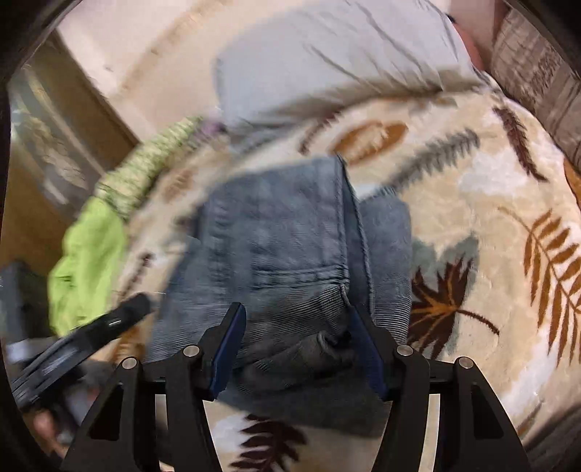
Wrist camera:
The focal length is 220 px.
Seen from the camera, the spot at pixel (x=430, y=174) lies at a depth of 223 millimeters.
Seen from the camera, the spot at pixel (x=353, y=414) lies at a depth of 117 millimeters.
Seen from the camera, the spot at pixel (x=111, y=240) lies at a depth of 479 millimeters.
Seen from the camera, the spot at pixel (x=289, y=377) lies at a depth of 131 millimeters.
